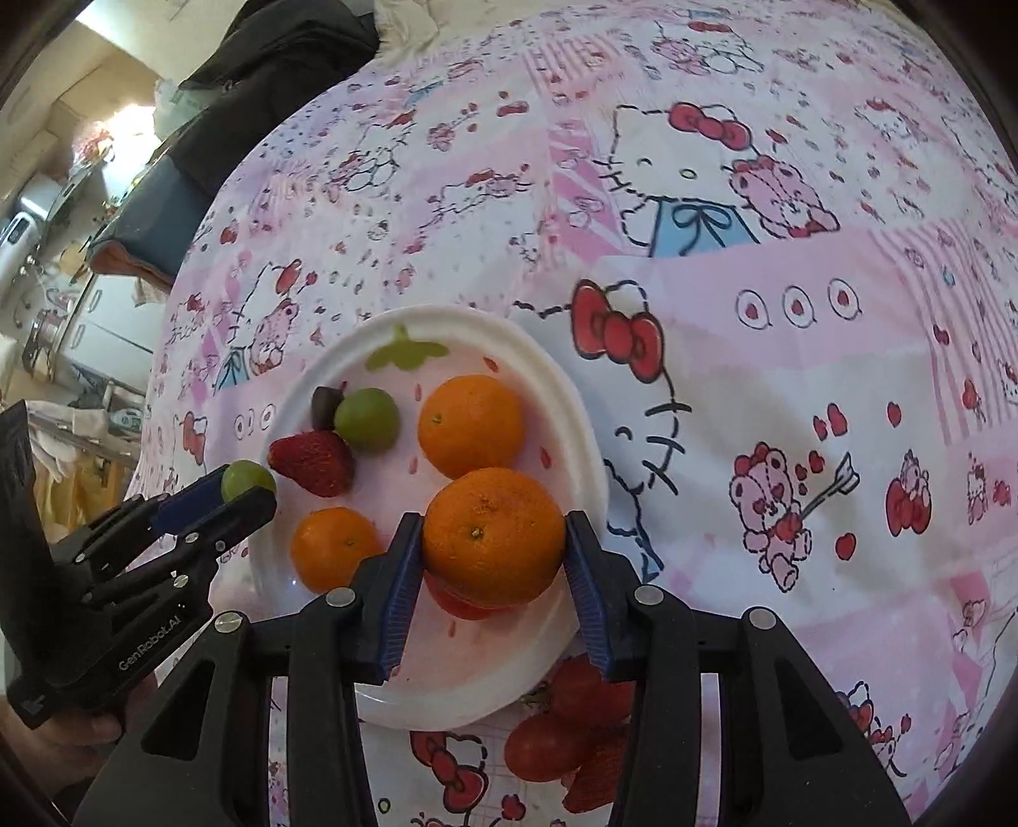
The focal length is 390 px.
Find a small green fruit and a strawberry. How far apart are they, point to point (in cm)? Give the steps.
Small green fruit: at (368, 419), depth ~ 18.7 cm
Strawberry: at (312, 461), depth ~ 18.2 cm
Gap in the image plane ~ 3.6 cm
Depth gap = 18.7 - 18.2 = 0.5 cm
Total distance = sqrt(gap in the image plane**2 + depth gap**2) = sqrt(3.6**2 + 0.5**2) = 3.6 cm
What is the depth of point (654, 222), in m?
0.151
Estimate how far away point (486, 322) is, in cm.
16.7
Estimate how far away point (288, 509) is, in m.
0.206
